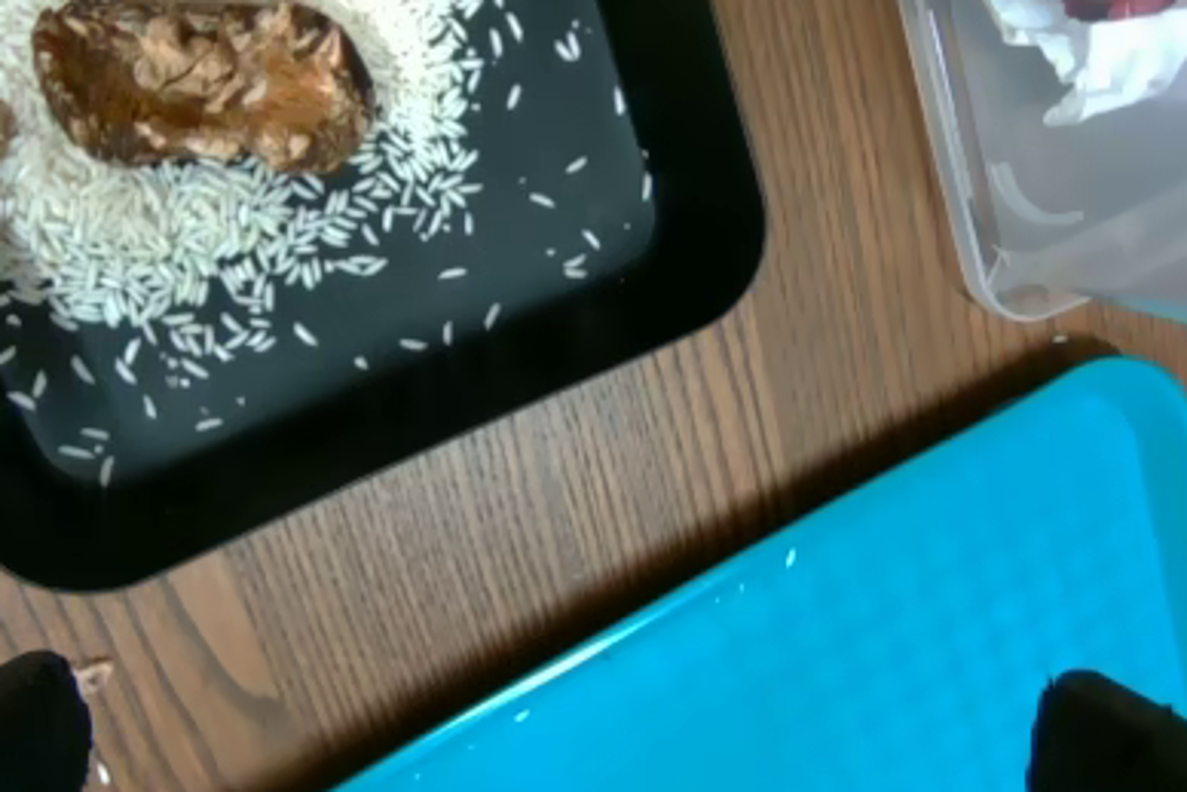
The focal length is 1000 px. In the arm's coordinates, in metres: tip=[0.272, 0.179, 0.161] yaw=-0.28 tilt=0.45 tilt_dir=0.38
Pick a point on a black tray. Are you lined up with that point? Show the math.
Black tray: at (338, 420)
Going straight down, the gripper lands at: (323, 376)
Offset right in the image: about 0.003 m
Offset up in the image: about -0.011 m
Image right, in the arm's axes = (cos(yaw), sin(yaw)) = (cos(-0.28), sin(-0.28)) = (0.961, -0.276)
Image up, in the arm's axes = (-sin(yaw), cos(yaw)) = (0.276, 0.961)
Move = offset right * image right + offset up * image up = 0.003 * (0.961, -0.276) + (-0.011) * (0.276, 0.961) = (0.000, -0.011) m
Goal = tip + move = (0.272, 0.179) + (0.000, -0.011) = (0.272, 0.168) m
Distance to move = sqrt(0.000^2 + (-0.011)^2) = 0.011 m
Lined up (within 0.02 m)? 0.011 < 0.02, so yes
